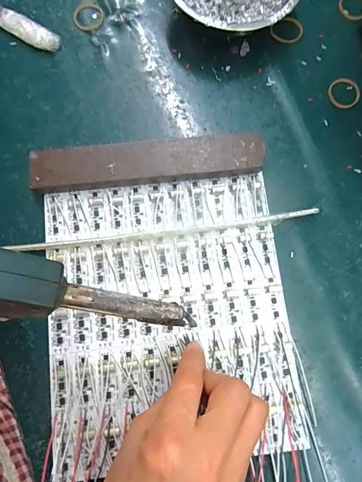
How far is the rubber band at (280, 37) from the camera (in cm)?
31.3
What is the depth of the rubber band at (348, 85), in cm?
30.2
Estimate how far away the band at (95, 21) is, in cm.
31.1
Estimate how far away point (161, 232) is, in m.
0.27
